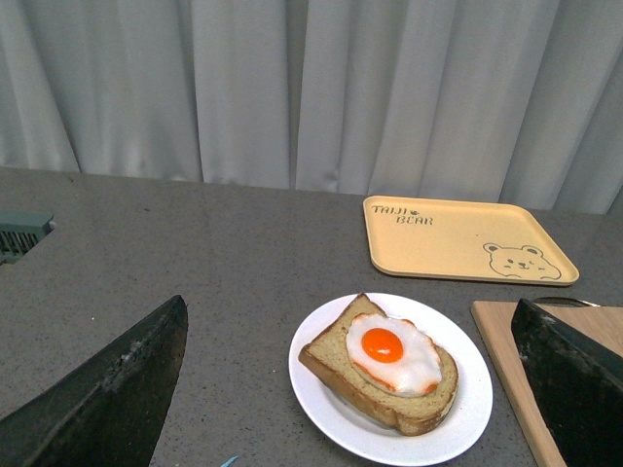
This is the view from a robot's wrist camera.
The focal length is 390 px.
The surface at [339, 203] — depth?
72.9 cm
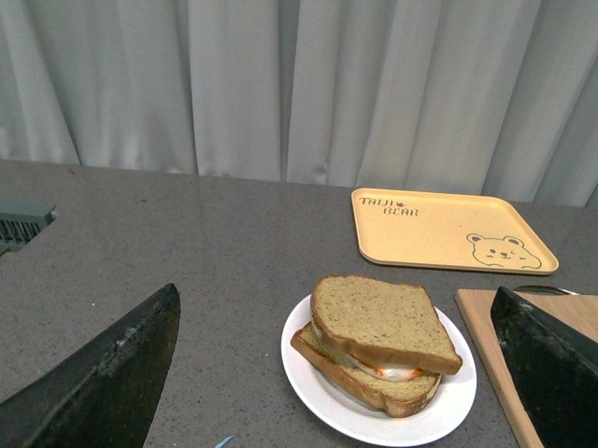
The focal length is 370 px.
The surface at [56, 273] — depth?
50.1 cm
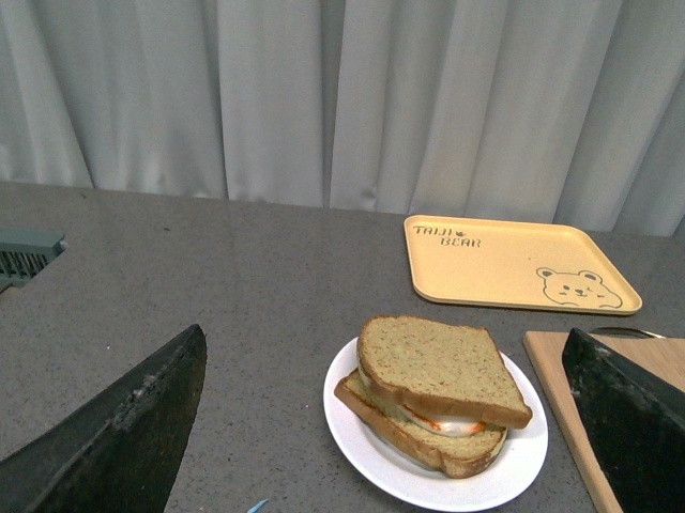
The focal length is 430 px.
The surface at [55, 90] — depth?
68.6 cm
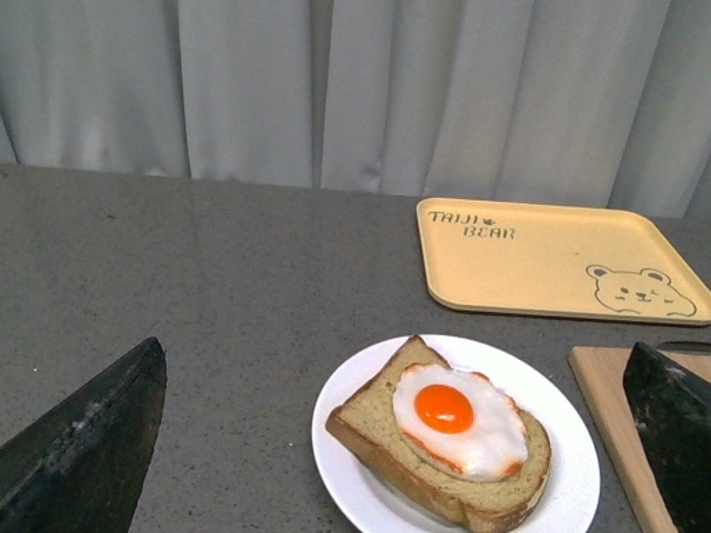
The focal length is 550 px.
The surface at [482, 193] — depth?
73.3 cm
